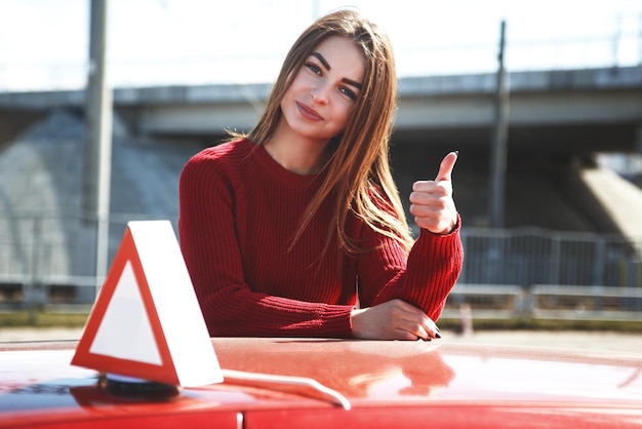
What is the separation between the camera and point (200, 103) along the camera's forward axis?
31672mm

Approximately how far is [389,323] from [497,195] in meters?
23.4

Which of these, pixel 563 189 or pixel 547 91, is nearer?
pixel 547 91

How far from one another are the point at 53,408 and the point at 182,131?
32.1 meters

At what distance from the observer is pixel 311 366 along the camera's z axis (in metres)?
1.60

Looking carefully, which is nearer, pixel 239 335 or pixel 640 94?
pixel 239 335

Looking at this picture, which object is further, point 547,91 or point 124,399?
point 547,91

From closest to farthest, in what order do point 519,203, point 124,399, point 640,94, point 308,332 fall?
point 124,399
point 308,332
point 640,94
point 519,203

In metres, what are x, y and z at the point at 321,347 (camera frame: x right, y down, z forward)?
(0.00, 0.27, 1.90)

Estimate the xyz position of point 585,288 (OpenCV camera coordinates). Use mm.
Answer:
(5453, 1535, 19250)

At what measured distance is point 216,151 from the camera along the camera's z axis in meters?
2.83

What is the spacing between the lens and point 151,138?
33750 millimetres

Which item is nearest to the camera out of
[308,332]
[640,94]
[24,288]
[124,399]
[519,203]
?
[124,399]

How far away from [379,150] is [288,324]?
712 millimetres

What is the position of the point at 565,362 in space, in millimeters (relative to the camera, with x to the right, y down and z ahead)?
(469, 284, 1788)

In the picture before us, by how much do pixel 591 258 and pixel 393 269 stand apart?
18823 millimetres

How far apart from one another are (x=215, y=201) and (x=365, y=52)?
66 cm

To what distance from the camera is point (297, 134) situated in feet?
9.49

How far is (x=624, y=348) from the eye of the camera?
13.2m

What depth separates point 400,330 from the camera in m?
2.42

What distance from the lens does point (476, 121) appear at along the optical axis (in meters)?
29.0

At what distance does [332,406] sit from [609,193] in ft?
132

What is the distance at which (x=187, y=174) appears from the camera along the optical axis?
2.74m
